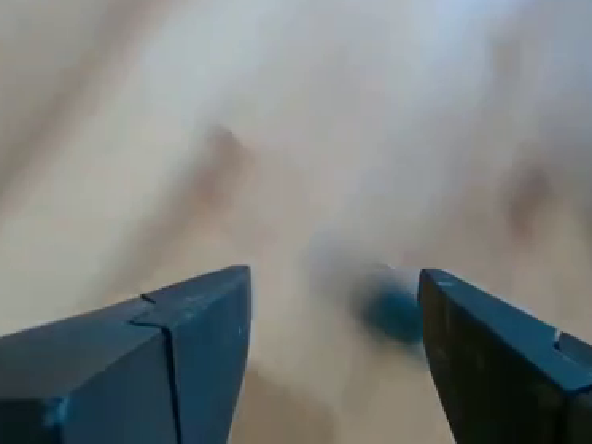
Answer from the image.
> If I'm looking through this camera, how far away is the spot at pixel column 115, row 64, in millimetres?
Approximately 179 mm.
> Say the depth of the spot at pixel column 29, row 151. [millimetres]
It's about 168 mm away.
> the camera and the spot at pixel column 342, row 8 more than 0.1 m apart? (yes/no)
Yes.
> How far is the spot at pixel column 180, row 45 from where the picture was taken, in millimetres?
It's roughly 185 mm from the lens.
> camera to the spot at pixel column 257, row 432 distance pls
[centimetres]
16.1 cm, roughly.
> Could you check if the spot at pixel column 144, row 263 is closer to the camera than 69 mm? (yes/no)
No.
